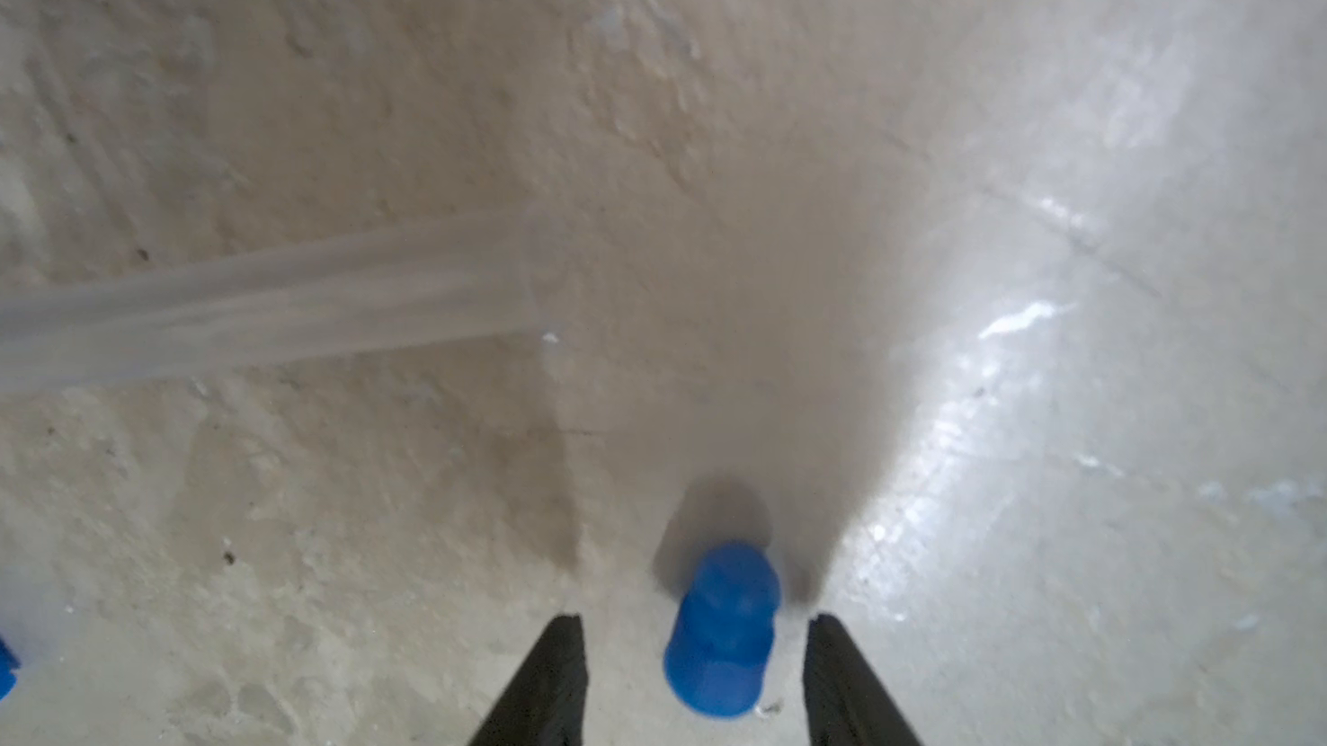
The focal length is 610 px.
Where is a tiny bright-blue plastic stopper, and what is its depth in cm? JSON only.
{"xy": [723, 632], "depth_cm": 8.8}
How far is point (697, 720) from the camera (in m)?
0.117
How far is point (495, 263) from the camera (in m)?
0.085
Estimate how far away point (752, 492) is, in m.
0.095
